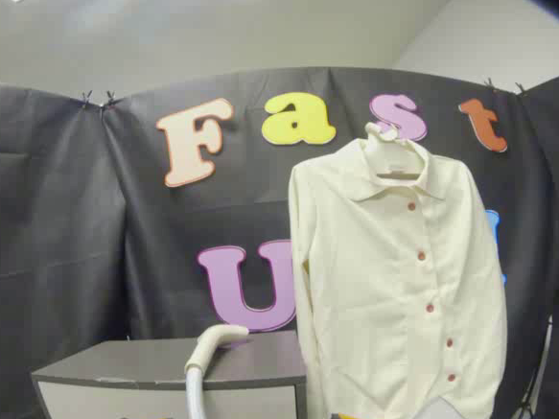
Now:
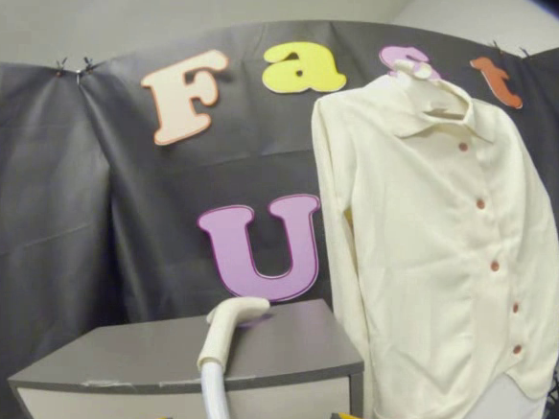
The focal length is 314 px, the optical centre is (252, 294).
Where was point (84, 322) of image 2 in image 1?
[96, 336]
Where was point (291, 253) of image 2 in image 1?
[275, 290]
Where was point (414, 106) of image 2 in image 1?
[372, 172]
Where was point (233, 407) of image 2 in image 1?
[209, 408]
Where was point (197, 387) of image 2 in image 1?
[183, 387]
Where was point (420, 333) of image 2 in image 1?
[359, 358]
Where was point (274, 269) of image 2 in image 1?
[260, 303]
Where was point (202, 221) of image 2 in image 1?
[201, 257]
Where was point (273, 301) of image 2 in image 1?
[254, 330]
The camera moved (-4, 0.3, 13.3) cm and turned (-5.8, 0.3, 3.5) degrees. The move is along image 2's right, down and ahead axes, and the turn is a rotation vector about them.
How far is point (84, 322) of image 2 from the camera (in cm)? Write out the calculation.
Match in image 1: (96, 336)
Lens distortion: too large to triangulate
Depth ≈ 67.7 cm
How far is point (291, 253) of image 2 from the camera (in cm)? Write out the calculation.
Match in image 1: (275, 290)
Lens distortion: too large to triangulate
Depth ≈ 77.9 cm
